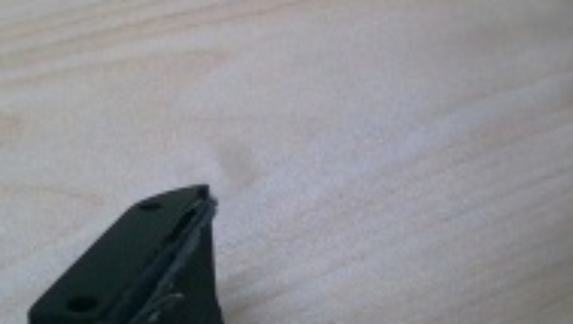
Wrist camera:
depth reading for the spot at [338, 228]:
123 mm.
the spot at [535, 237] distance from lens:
120 mm.
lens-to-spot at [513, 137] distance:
129 mm.
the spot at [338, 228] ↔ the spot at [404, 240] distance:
13 mm.
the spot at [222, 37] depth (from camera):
143 mm.
